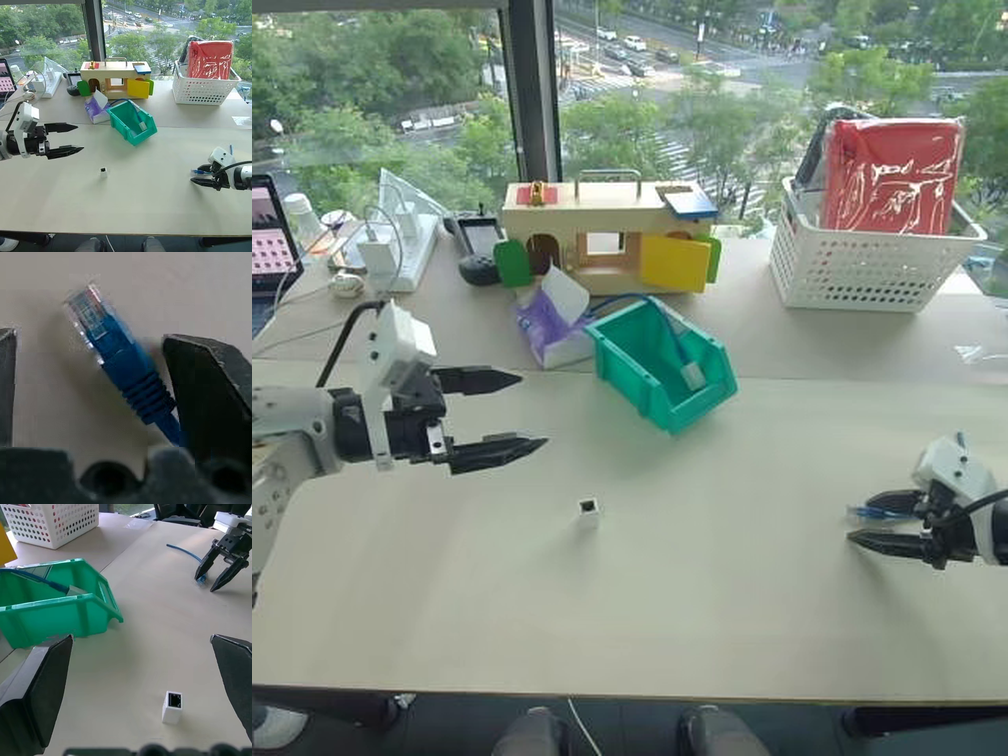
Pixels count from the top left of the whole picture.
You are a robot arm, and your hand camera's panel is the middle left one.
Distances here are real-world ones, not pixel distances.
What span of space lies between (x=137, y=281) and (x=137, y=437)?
1.79 inches

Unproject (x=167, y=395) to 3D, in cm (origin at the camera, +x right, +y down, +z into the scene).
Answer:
(1.1, 0.4, 11.0)

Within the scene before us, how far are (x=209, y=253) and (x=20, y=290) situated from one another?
5.9 centimetres

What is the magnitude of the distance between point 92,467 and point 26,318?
5.9 cm

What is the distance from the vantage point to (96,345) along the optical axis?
103 mm

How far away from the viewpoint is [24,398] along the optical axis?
0.107 meters

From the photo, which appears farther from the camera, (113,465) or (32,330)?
(32,330)

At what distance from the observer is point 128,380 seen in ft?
0.353

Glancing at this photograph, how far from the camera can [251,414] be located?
71 mm

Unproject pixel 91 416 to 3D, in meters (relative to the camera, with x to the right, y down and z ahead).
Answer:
(-0.010, 0.010, 0.110)

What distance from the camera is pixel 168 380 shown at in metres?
0.113

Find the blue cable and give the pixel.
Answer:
(113, 348)

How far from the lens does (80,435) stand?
0.357 feet

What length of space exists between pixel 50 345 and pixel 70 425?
23 mm

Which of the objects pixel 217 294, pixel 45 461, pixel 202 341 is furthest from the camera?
pixel 217 294

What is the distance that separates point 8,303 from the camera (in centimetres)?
10.8

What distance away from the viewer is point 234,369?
0.259 feet
